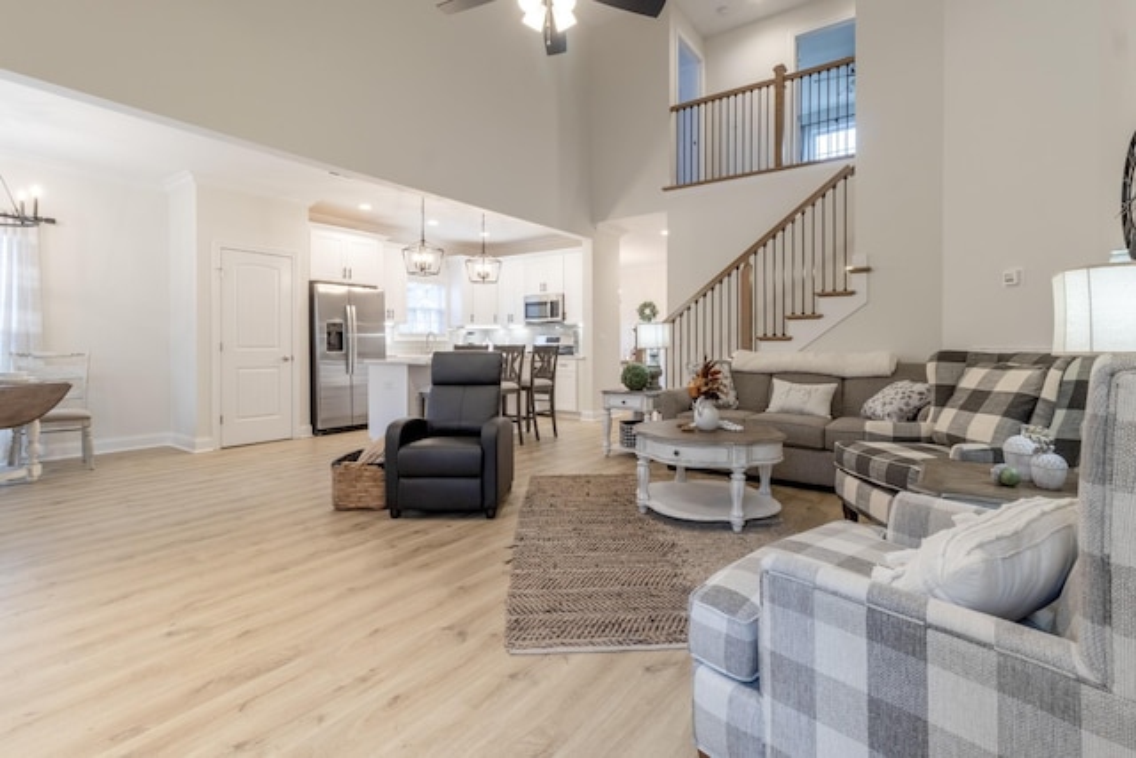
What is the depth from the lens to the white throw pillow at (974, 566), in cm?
95.6
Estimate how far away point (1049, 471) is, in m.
1.828
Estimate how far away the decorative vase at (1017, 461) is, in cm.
193.2
